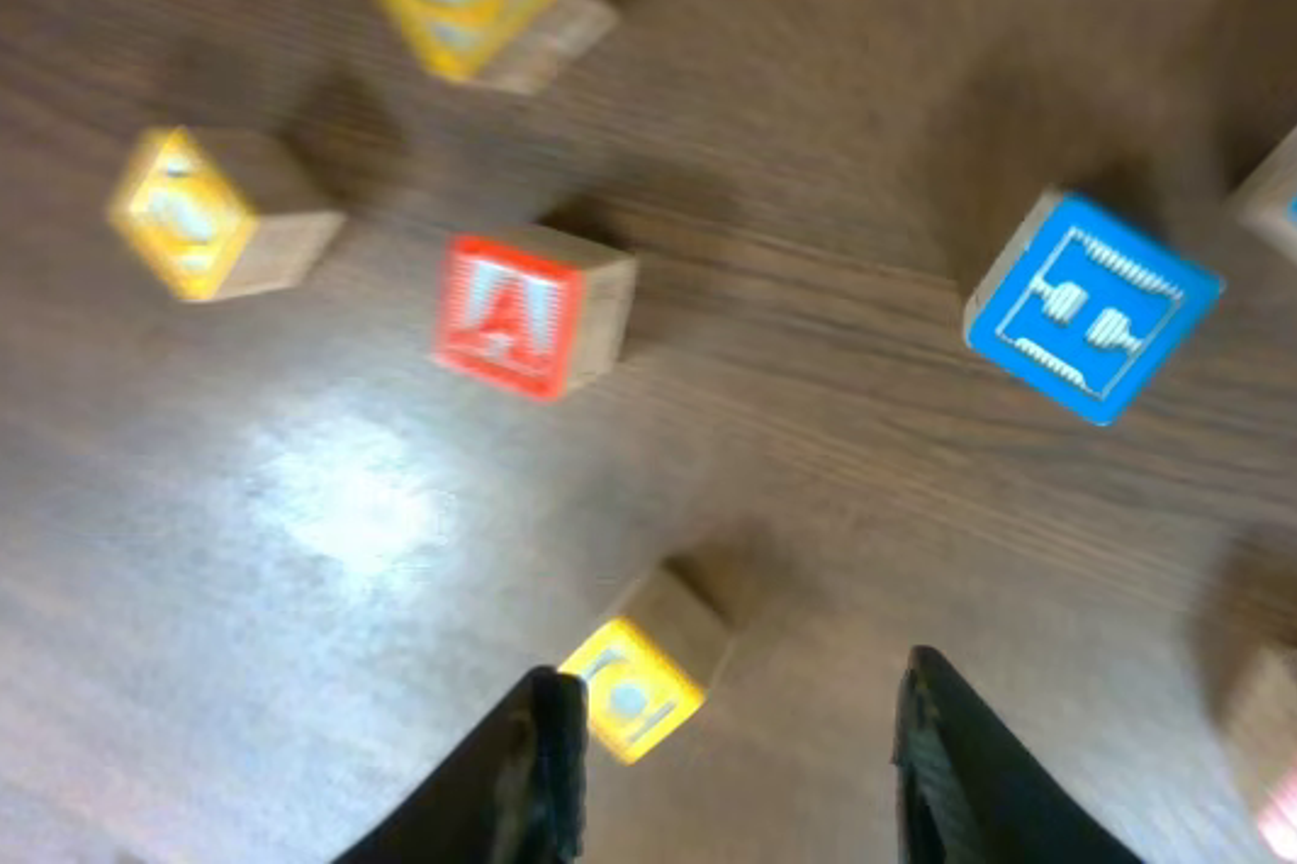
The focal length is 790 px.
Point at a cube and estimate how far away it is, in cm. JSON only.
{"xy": [536, 283], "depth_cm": 16.5}
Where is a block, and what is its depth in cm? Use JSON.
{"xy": [1088, 303], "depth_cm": 13.6}
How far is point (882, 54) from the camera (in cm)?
16.1
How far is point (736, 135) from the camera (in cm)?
17.4
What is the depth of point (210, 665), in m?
0.28
